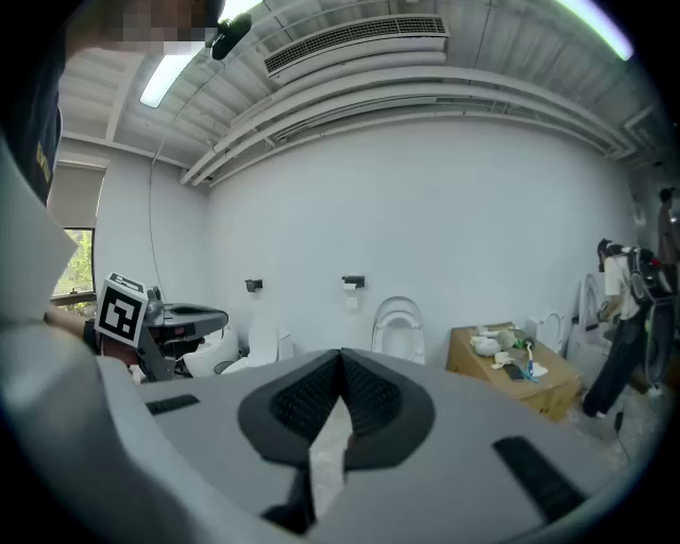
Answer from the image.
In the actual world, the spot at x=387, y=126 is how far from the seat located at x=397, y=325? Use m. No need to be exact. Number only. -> 1.69
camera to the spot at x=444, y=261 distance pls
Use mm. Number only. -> 1093
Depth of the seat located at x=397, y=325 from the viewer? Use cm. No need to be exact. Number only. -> 105
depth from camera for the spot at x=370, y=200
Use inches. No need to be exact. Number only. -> 49
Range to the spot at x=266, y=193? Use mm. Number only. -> 1553
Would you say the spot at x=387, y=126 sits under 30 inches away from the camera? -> no
